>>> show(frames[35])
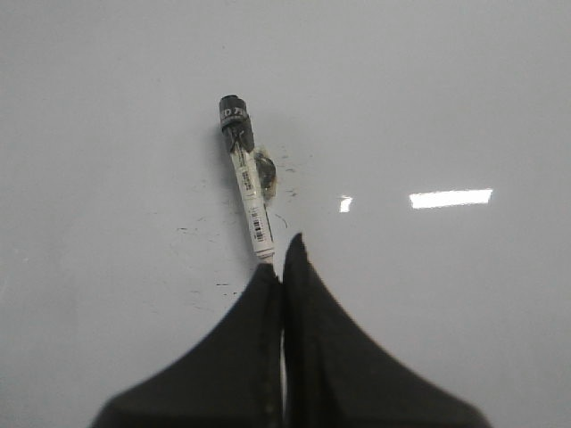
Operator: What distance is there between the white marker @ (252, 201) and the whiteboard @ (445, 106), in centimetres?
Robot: 16.1 centimeters
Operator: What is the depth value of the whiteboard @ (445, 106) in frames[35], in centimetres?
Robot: 32.9 centimeters
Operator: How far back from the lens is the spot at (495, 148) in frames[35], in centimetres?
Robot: 32.2 centimeters
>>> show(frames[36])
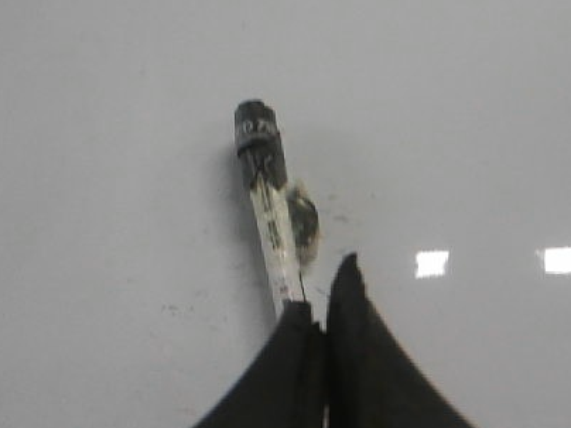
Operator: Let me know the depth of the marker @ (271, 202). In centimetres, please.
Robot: 31.7 centimeters
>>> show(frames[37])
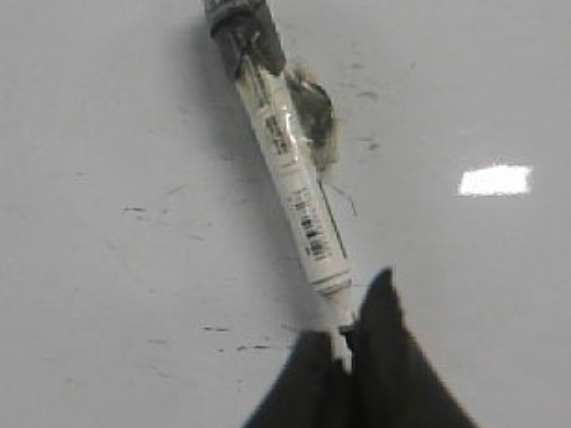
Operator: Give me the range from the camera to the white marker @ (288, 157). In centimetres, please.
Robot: 30.1 centimeters
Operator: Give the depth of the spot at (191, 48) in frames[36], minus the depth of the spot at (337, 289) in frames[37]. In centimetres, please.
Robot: 4.9 centimeters
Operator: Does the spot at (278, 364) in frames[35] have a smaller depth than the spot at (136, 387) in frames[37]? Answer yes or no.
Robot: yes
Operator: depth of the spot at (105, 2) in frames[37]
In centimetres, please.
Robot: 33.5 centimeters
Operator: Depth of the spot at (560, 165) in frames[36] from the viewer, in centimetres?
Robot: 32.9 centimeters
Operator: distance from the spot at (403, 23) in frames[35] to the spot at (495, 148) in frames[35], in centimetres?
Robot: 11.8 centimeters
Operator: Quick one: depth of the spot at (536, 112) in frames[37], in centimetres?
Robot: 31.6 centimeters
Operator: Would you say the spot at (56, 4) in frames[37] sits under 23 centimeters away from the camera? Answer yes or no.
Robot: no
